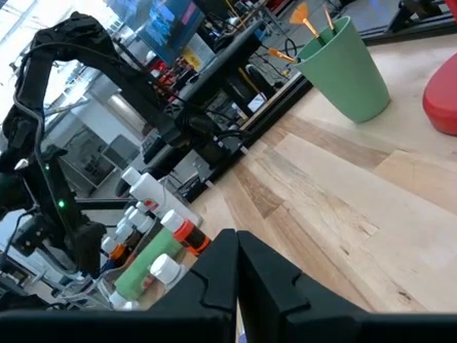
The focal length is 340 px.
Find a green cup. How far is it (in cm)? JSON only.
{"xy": [336, 66], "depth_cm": 41.0}
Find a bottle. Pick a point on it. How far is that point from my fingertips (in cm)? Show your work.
Where the fingertips would meet: pixel (239, 244), depth: about 10.9 cm
Bottle: pixel (149, 191), depth: about 59.5 cm
Ahead = object depth - fingertip depth = 59.5 - 10.9 = 48.6 cm
Right of the fingertips: about -11.2 cm
Down from the fingertips: about -1.1 cm
Distance = sqrt(ahead^2 + right^2 + down^2) = sqrt(48.6^2 + (-11.2)^2 + (-1.1)^2) = 49.9 cm
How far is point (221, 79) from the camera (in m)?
1.150
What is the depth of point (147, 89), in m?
0.684
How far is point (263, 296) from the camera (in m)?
0.071
